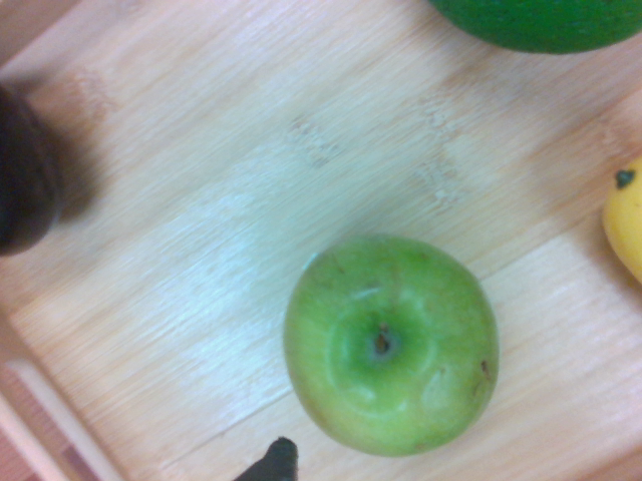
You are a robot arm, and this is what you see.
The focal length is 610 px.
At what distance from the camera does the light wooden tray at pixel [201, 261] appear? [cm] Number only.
20.6
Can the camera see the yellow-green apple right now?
yes
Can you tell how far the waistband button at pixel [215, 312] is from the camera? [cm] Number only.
no waistband button in this image
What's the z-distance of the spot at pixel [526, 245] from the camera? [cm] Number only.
19.3
